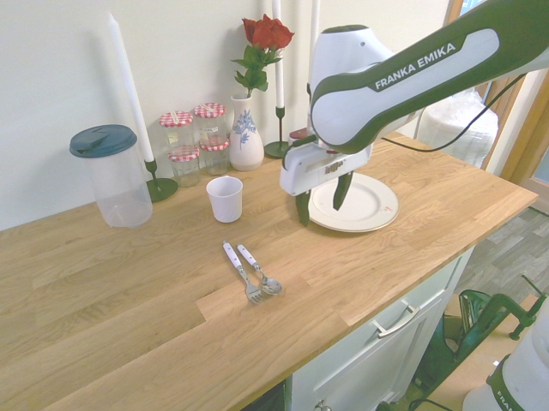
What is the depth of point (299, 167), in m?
0.55
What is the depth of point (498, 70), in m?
0.29
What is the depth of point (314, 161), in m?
0.56
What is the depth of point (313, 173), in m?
0.57
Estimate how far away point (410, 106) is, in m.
0.35
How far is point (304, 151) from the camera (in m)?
0.55
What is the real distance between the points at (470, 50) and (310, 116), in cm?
27.1
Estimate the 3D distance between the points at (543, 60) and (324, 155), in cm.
31.7
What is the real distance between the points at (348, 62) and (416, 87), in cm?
15.7
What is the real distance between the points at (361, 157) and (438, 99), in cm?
30.2
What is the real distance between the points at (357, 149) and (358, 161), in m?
0.23
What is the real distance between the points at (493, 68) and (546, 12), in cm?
4.9
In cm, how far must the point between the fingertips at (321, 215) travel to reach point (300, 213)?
5.8
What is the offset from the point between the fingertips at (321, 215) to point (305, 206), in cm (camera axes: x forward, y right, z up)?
-6.5, -3.8, 1.8
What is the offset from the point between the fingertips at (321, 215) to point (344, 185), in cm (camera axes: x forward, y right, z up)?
-2.7, 4.2, 6.0
